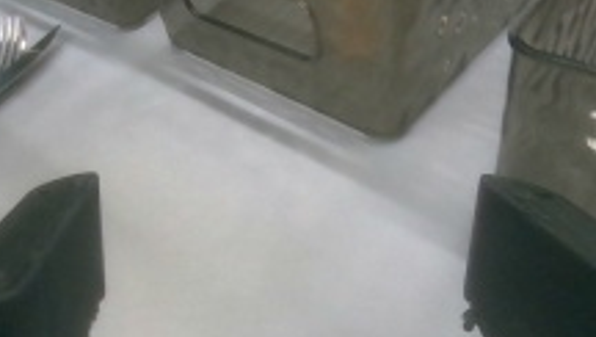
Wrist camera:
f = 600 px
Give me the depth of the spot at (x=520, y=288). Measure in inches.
3.5 inches
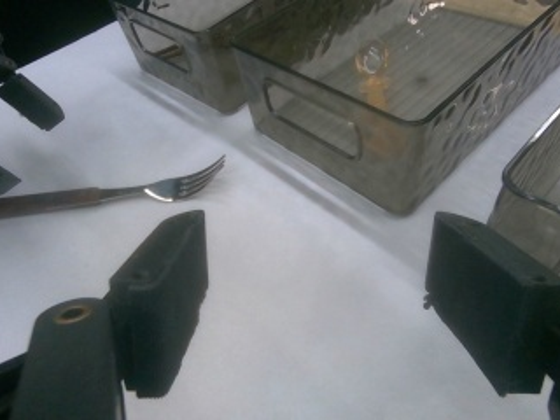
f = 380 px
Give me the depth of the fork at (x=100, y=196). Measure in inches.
11.4 inches
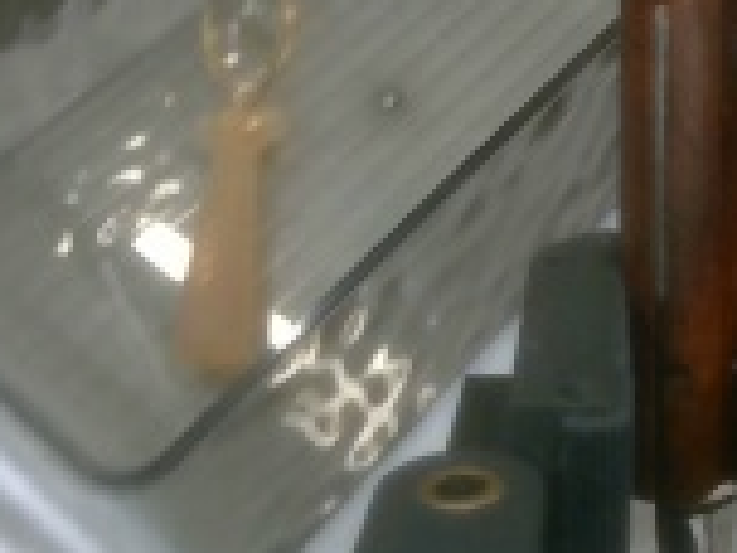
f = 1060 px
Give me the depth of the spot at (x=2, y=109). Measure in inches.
12.5 inches
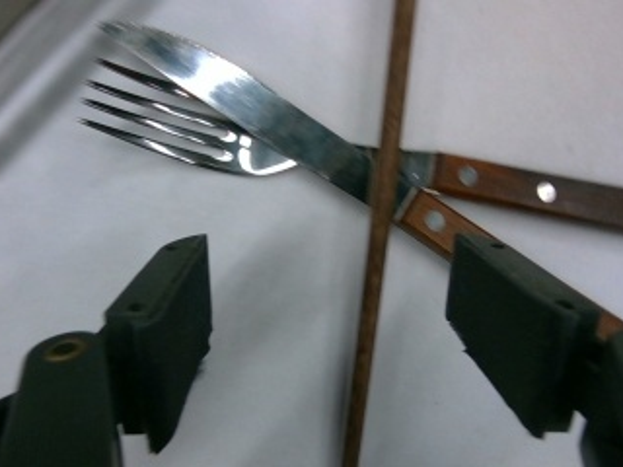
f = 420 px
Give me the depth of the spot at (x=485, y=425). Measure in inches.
5.7 inches
